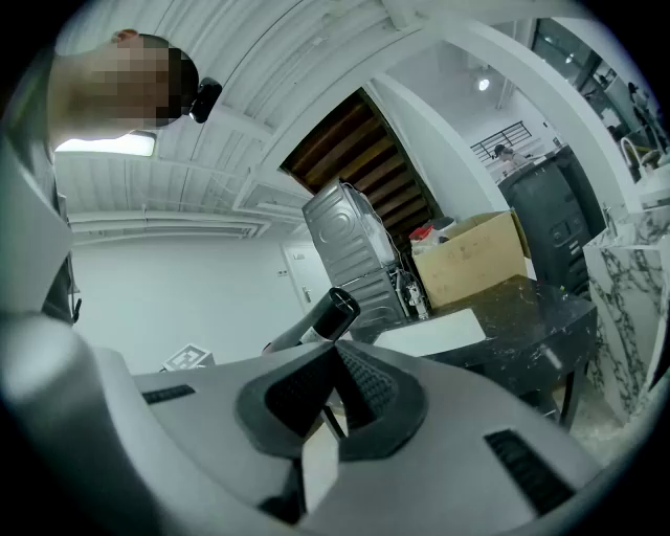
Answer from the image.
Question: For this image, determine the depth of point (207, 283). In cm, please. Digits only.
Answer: 190.1

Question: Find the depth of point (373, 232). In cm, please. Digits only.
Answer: 127.3

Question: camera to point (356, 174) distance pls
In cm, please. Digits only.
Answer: 194.5

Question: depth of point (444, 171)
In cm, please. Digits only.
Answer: 114.2

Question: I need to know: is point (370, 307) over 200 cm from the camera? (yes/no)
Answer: No.

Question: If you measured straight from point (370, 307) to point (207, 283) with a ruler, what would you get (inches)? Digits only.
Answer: 87.3

